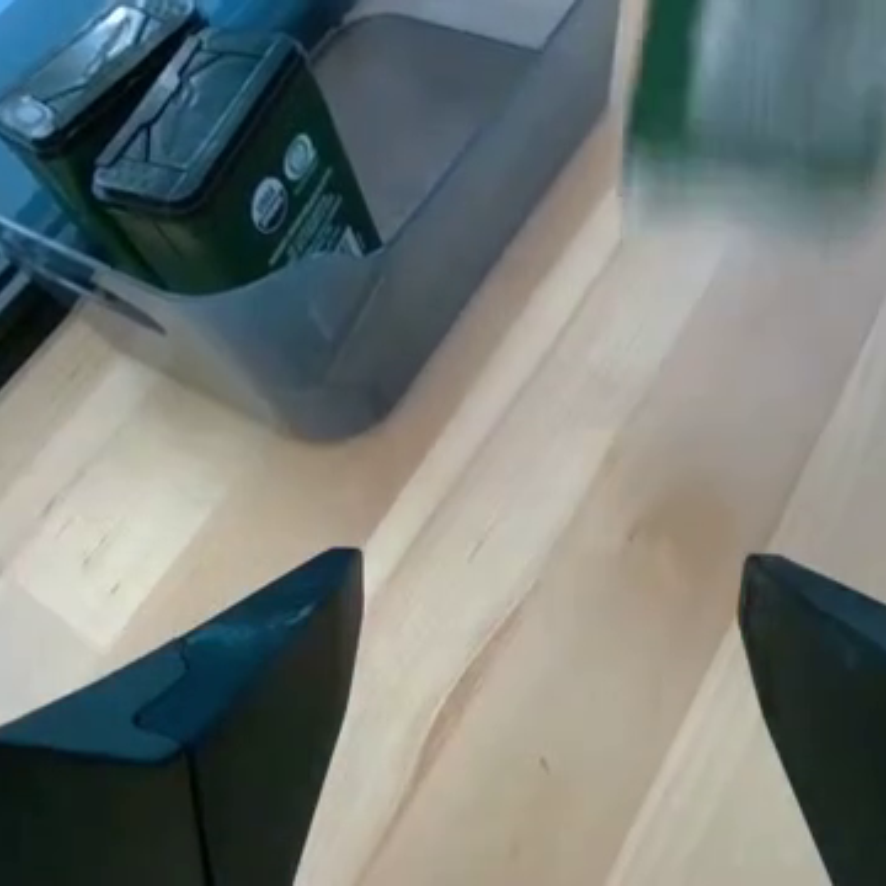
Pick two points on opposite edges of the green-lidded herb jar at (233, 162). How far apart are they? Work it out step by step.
Actual size ≈ 6.0 cm
Opposite edges: (113, 211), (333, 123)
Size in pixels = √((333 − 113)² + (211 − 123)²) = 237 px
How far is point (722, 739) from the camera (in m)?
0.185
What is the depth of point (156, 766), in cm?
5.4
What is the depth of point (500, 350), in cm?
24.3
